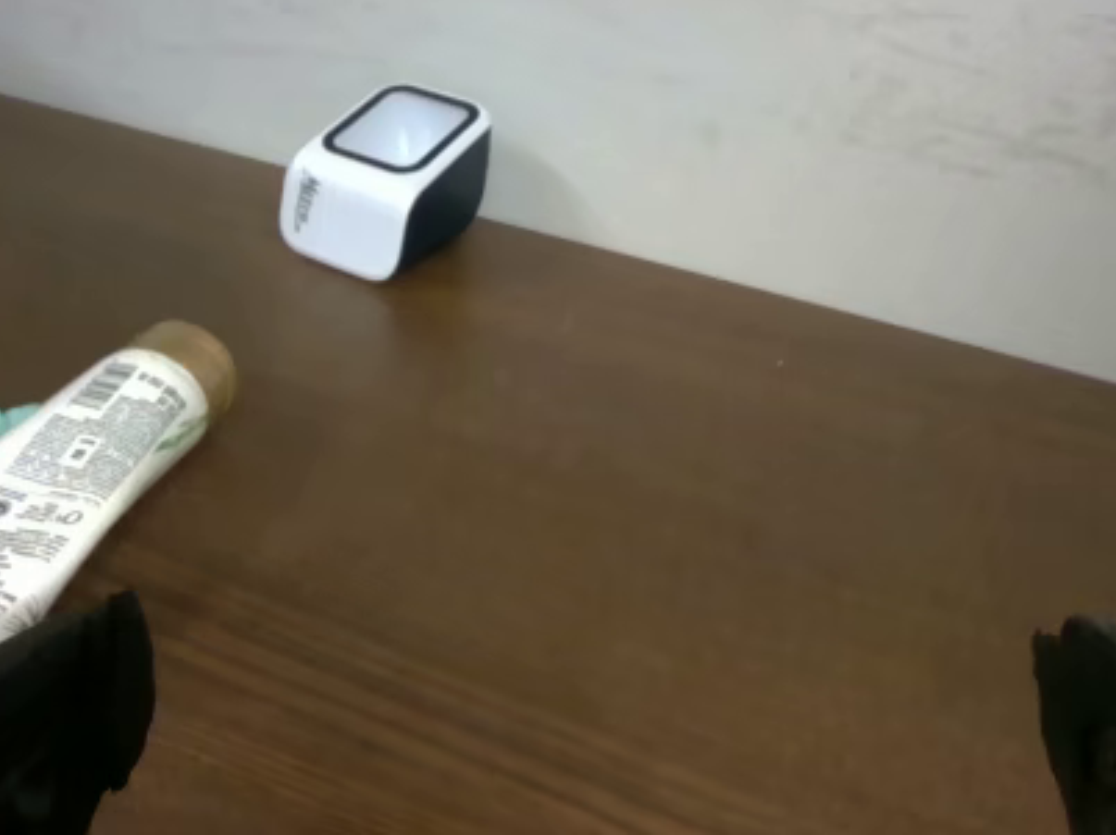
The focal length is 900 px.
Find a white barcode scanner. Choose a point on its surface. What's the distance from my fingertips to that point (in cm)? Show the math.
Where the fingertips would meet: pixel (573, 663), depth ≈ 9.5 cm
White barcode scanner: pixel (381, 195), depth ≈ 52.6 cm
Forward = object depth - fingertip depth = 52.6 - 9.5 = 43.1 cm
Right of the fingertips ≈ -11.2 cm
Down from the fingertips ≈ -11.5 cm
Total distance = √(forward² + right² + down²) = √(43.1² + (-11.2)² + (-11.5)²) = 46.0 cm
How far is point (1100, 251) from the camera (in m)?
0.56
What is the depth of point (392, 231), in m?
0.53
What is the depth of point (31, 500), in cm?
29.4
